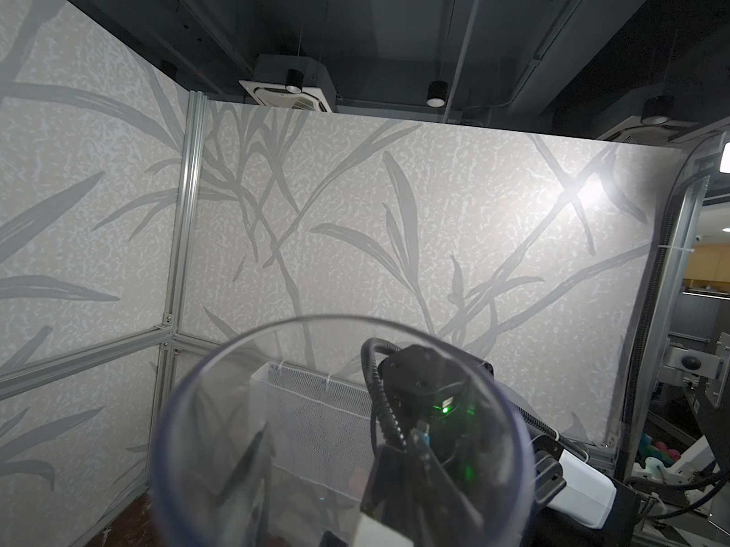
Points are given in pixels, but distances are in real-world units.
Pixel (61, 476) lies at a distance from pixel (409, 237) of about eighty-four centimetres.
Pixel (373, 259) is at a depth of seventy-one centimetres.
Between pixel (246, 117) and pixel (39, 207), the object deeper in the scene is pixel (246, 117).
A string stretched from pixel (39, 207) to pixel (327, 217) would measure fifty-one centimetres.
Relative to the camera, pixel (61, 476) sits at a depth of fifty-five centimetres.
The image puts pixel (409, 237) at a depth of seventy centimetres.
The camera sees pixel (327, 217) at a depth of seventy-two centimetres.
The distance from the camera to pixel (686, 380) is sixty-two centimetres.
